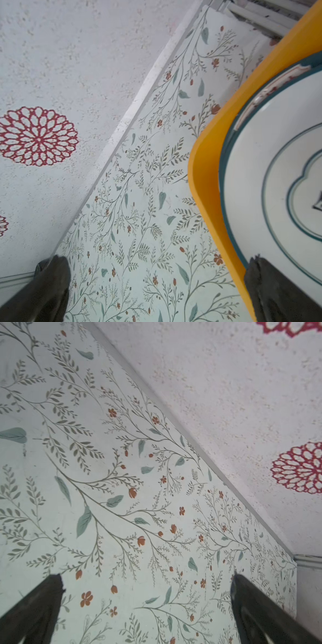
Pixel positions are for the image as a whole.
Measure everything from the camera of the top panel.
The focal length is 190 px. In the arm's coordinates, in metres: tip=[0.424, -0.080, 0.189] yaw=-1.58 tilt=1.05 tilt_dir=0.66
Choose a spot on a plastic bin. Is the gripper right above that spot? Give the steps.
Plastic bin: at (206, 150)
Spot straight below the gripper: (248, 247)
Offset right in the image ≈ -0.036 m
Offset up in the image ≈ 0.093 m
Image right, in the arm's axes = (cos(yaw), sin(yaw)) = (cos(-1.58), sin(-1.58)) = (-0.009, -1.000)
Image up, in the arm's axes = (-sin(yaw), cos(yaw)) = (1.000, -0.009)
Move = offset right * image right + offset up * image up = -0.036 * (-0.009, -1.000) + 0.093 * (1.000, -0.009) = (0.093, 0.035) m
New position = tip + move = (0.424, -0.080) + (0.093, 0.035) = (0.517, -0.045) m
Distance to move = sqrt(0.093^2 + 0.035^2) = 0.099 m
Lined up (within 0.02 m)? 0.099 >= 0.02, so no
